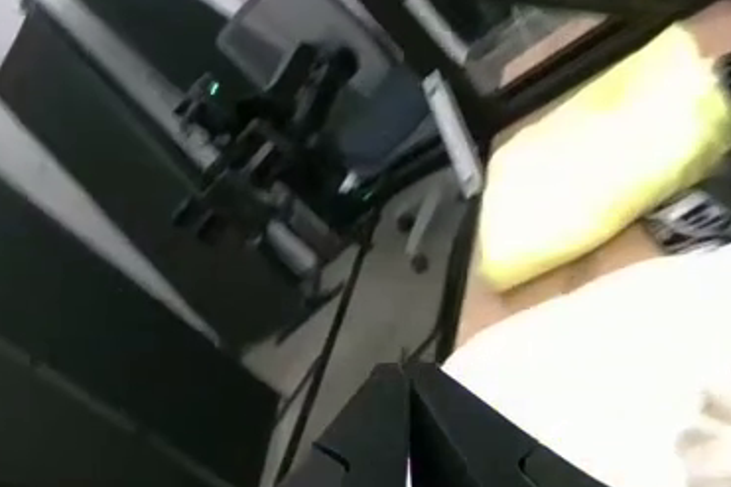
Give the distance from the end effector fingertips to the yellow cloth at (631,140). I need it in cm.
43.5
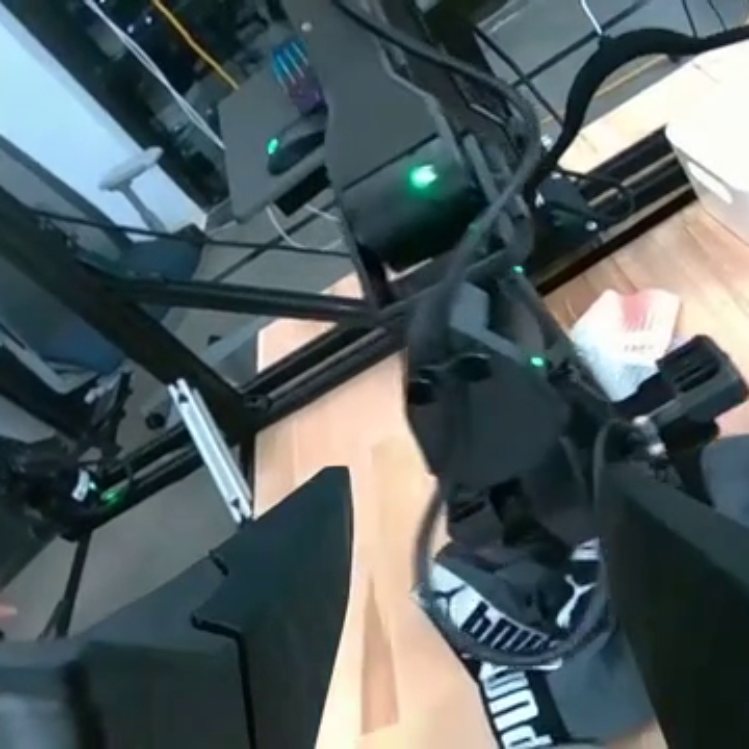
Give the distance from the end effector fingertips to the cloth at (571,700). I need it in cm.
32.4
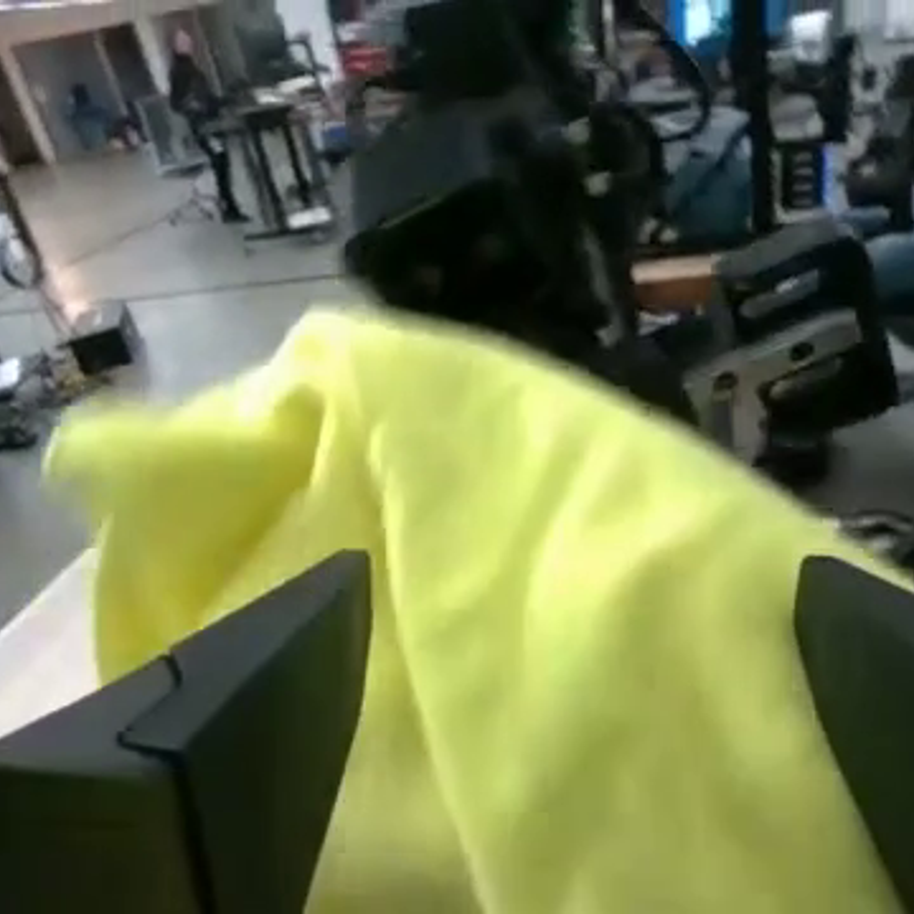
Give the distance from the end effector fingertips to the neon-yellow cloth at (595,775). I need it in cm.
2.1
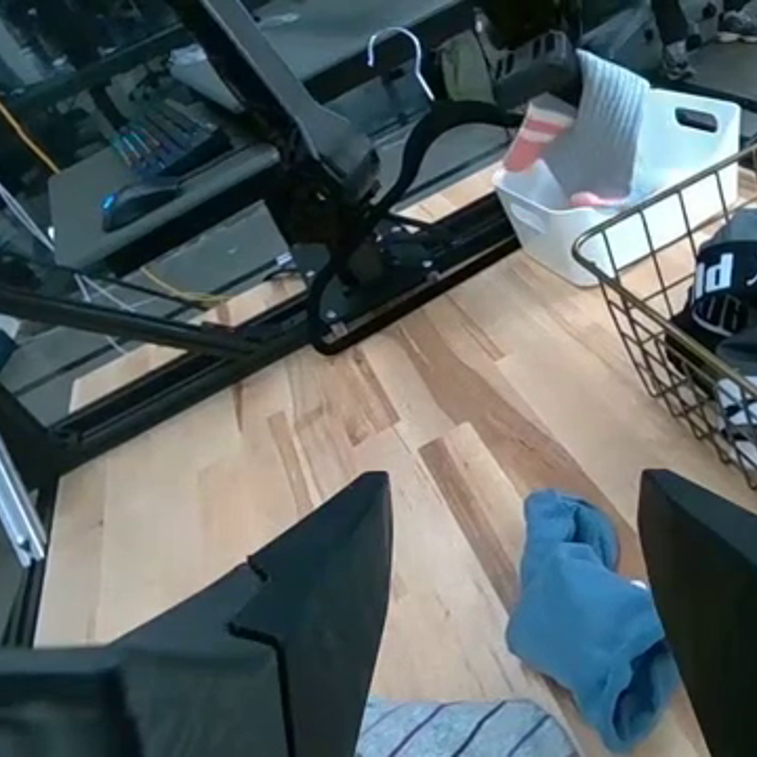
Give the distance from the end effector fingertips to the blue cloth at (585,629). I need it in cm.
23.9
